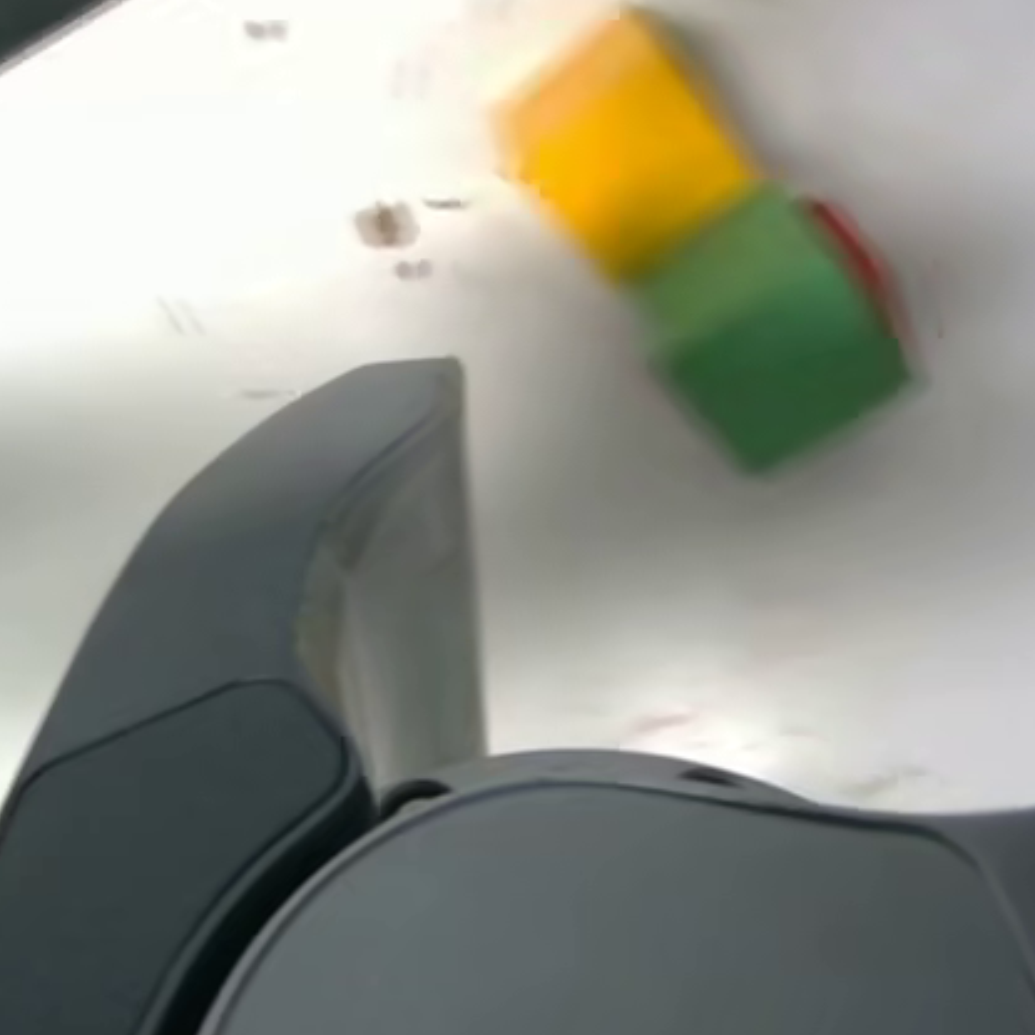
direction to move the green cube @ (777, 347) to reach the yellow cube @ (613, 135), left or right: left
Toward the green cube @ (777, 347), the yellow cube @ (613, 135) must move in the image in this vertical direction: down.
